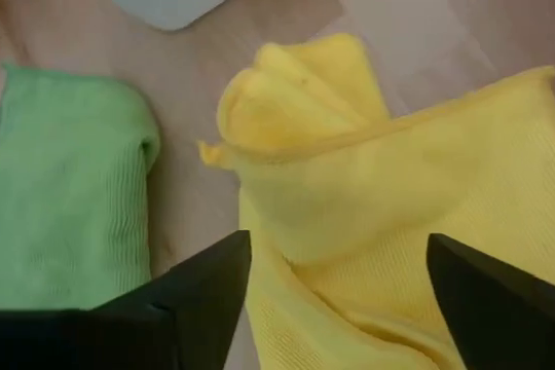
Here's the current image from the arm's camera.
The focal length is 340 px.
Sideways distance, fingertips to the cloth at <68, 154>?

Left: 14.6 cm.

Vertical offset of the cloth at <68, 154> w.r.t. gripper axis, end-effector frame.

Up: 0.8 cm.

remaining gripper advance to the cloth at <68, 154>?

8.3 cm.

